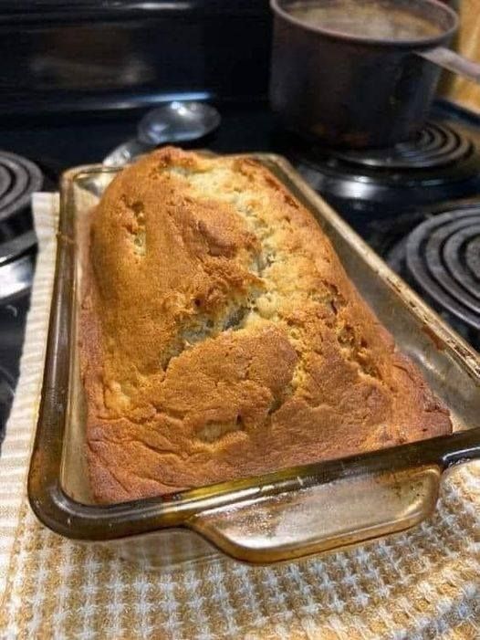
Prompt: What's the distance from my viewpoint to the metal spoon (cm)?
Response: 81.6 centimeters.

